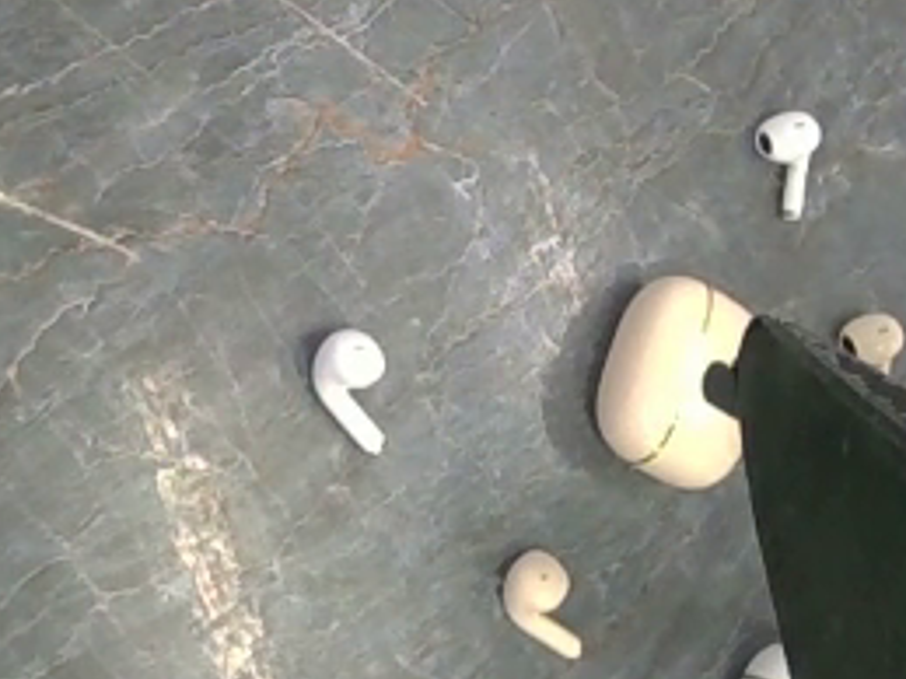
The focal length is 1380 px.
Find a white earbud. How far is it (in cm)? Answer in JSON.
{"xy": [348, 362], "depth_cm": 33.4}
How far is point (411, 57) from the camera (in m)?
0.36
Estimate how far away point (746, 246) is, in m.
0.41
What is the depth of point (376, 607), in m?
0.34
